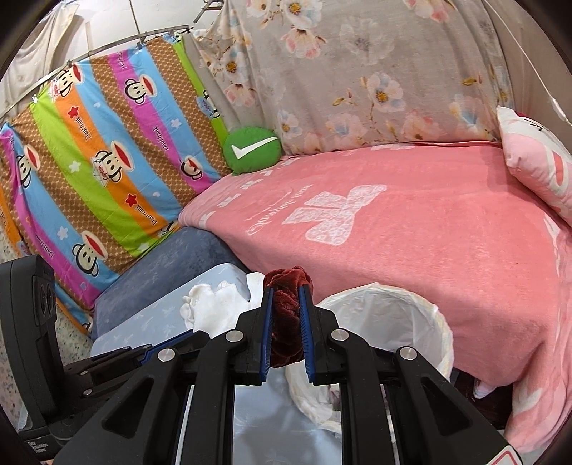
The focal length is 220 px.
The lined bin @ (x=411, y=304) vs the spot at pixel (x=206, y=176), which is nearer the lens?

The lined bin @ (x=411, y=304) is in front.

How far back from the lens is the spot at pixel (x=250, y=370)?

About 2.5 in from the camera.

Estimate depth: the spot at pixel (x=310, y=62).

28.6 in.

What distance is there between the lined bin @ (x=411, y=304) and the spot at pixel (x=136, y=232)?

Approximately 46.0 in.

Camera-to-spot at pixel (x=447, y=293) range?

The camera is 10.6 in from the spot at pixel (x=447, y=293).

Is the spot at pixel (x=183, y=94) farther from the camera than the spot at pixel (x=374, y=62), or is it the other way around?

The spot at pixel (x=183, y=94) is more distant.

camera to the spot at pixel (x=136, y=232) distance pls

Its depth is about 37.2 in.

